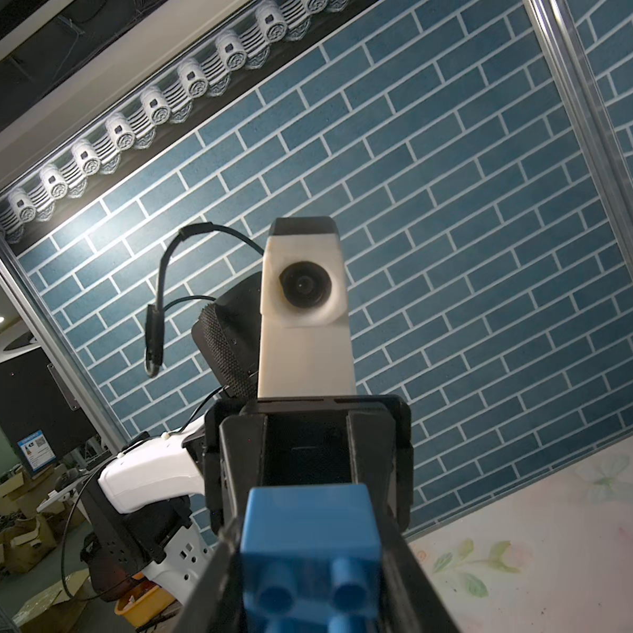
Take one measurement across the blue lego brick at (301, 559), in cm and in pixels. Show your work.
Actual size ≈ 3.0 cm
Edges: (241, 561), (380, 557)
Size in the image = √((380 − 241)² + (561 − 557)²) = 139 px
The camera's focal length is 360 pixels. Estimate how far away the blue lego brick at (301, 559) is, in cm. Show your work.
Depth = focal length × actual size ÷ size in the image = 360 × 3.0 ÷ 139 = 7.8 cm
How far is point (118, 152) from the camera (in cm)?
66.8
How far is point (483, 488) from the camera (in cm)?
74.3
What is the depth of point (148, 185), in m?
0.683
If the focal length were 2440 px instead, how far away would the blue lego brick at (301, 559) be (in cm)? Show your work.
Depth = focal length × actual size ÷ size in the image = 2440 × 3.0 ÷ 139 = 52.7 cm
